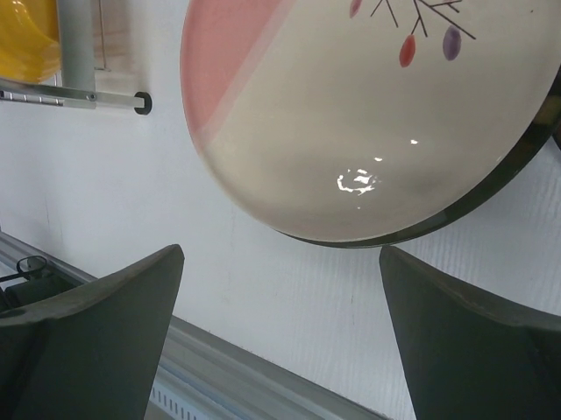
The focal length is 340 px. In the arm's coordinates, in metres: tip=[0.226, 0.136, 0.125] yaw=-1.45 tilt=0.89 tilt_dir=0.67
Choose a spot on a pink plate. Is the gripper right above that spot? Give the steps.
Pink plate: pixel (351, 131)
Going straight down, the gripper lands at: (327, 234)
Error right in the image ≈ 0.009 m
Error up in the image ≈ 0.055 m
Image right, in the arm's axes = (cos(yaw), sin(yaw)) = (cos(-1.45), sin(-1.45)) = (0.121, -0.993)
Image up, in the arm's axes = (-sin(yaw), cos(yaw)) = (0.993, 0.121)
Move = error right · image right + error up · image up = 0.009 · (0.121, -0.993) + 0.055 · (0.993, 0.121) = (0.056, -0.002) m
Goal = tip + move = (0.226, 0.136) + (0.056, -0.002) = (0.282, 0.134) m
Distance to move = √(0.056² + (-0.002)²) = 0.056 m
Lined up (within 0.02 m)? 0.056 ≥ 0.02, so no
